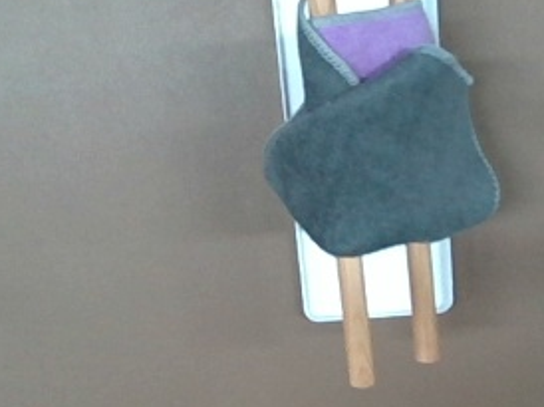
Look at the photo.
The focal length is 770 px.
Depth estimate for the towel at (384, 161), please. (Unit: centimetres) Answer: Approx. 39.5 centimetres.
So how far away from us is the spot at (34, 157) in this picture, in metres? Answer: Approx. 0.556 metres.
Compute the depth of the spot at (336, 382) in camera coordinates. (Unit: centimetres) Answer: Approx. 55.9 centimetres.
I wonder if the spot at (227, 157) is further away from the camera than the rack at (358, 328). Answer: Yes.
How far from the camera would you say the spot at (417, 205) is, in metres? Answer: Approx. 0.411 metres.
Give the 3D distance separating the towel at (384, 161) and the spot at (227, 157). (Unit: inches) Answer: Approx. 6.7 inches.
